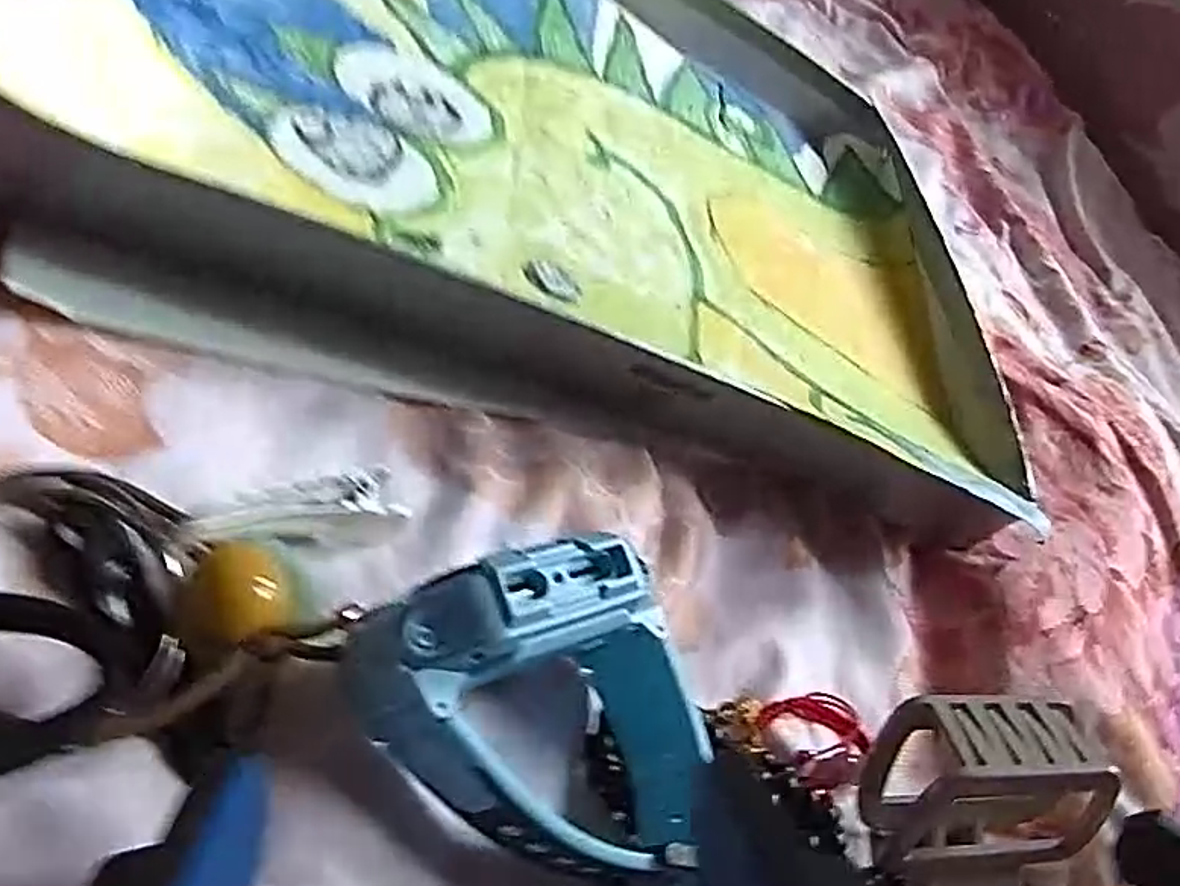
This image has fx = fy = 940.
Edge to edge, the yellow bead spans 0.019m.
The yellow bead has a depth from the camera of 0.147m.
